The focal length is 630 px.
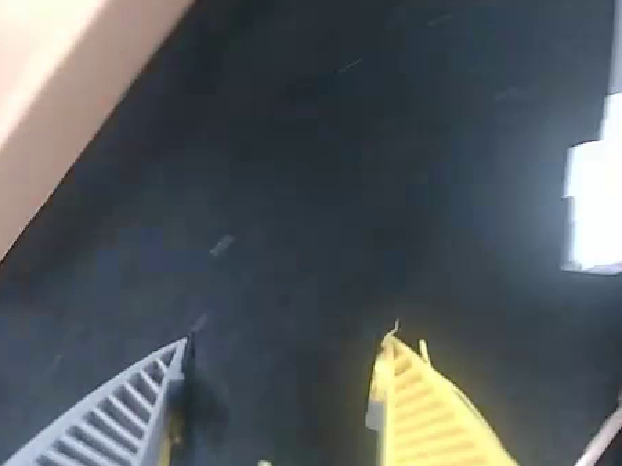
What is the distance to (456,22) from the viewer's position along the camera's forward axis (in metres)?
0.241

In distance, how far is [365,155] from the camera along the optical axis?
24.0cm

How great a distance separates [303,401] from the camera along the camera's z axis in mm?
234

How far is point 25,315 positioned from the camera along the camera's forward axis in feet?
0.795

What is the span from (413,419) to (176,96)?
0.177 metres

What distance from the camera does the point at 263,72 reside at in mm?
244

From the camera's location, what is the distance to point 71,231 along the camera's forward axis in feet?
0.798

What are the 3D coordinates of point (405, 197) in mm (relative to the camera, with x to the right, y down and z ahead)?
(35, -13, 238)

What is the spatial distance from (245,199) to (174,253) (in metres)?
0.035

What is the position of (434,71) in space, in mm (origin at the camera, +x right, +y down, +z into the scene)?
(45, -59, 240)

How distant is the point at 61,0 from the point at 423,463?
9.64 inches

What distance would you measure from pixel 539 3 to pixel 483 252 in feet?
0.301

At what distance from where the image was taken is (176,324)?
0.239 metres

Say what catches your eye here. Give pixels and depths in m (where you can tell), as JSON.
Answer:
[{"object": "counter", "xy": [384, 150], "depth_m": 0.240}, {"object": "cardboard box", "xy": [25, 107]}]

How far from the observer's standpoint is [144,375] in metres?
0.114
